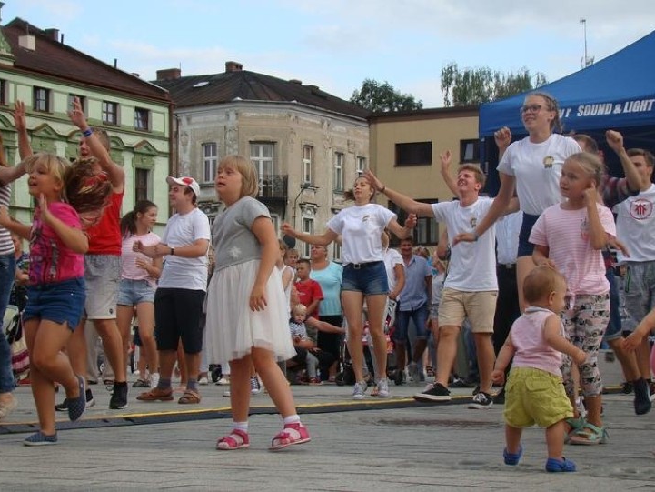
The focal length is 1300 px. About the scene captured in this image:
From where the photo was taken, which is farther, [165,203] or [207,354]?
[165,203]

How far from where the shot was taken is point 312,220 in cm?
7119

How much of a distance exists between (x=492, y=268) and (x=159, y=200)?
2035 inches

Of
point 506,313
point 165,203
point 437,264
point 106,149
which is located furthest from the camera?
point 165,203

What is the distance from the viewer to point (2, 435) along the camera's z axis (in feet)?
26.7

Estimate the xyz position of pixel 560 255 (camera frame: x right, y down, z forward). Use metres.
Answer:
(1.44, 0.06, 8.03)

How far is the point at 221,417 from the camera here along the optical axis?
9549 millimetres

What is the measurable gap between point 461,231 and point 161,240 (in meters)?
2.83

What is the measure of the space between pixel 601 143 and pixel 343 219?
4896mm

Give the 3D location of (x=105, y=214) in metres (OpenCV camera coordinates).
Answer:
(-1.78, -0.25, 10.46)

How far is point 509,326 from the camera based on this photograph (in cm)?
1227

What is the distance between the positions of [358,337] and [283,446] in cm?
530

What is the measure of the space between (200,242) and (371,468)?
17.2 feet

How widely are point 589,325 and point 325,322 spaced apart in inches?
391

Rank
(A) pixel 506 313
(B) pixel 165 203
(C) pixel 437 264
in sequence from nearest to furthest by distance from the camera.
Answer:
(A) pixel 506 313 → (C) pixel 437 264 → (B) pixel 165 203

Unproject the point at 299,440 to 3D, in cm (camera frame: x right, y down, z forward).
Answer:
(-16, 108, 724)

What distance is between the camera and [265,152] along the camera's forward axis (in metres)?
68.1

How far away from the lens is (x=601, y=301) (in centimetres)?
795

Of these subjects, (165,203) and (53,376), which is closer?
(53,376)

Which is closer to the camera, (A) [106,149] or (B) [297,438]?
(B) [297,438]

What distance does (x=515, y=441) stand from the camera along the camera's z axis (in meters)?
6.38

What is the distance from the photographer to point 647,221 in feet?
38.6

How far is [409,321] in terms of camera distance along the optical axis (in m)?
17.0
